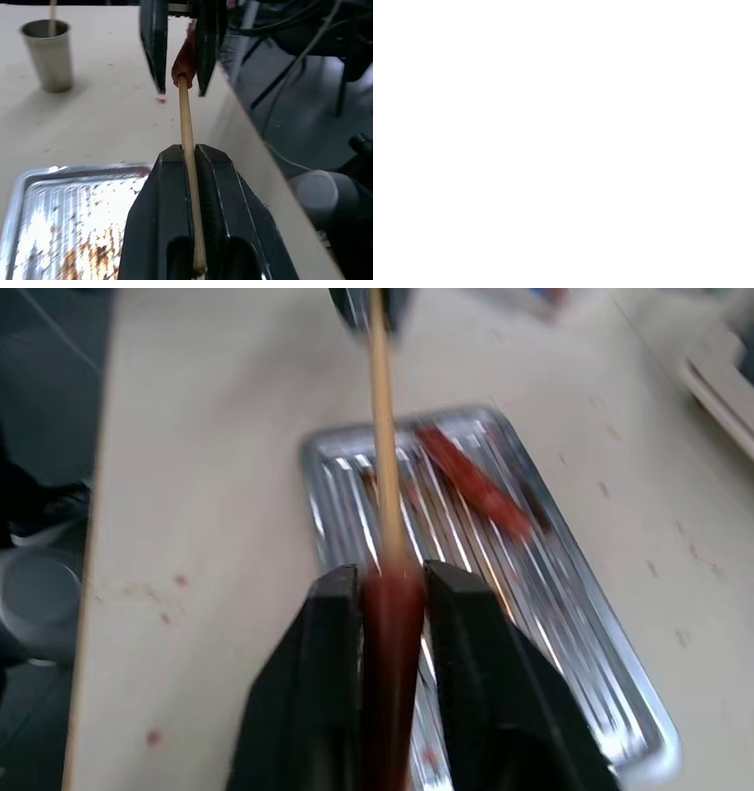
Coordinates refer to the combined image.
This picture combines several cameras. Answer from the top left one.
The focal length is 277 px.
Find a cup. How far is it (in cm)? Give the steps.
Pixel: (48, 54)
Opposite edges: (44, 19), (48, 91)
Apparent span = sqrt((48 - 44)^2 + (91 - 19)^2) = 72 px
Physical span ≈ 10.3 cm
Distance = focal length * physical span / apparent span = 277 * 10.3 / 72 = 39.6 cm
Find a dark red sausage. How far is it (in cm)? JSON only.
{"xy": [184, 60], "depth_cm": 13.7}
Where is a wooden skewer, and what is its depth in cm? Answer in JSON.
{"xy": [185, 136], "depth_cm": 10.1}
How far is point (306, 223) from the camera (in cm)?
24.8
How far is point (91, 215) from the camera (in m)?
0.239
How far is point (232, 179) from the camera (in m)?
0.071
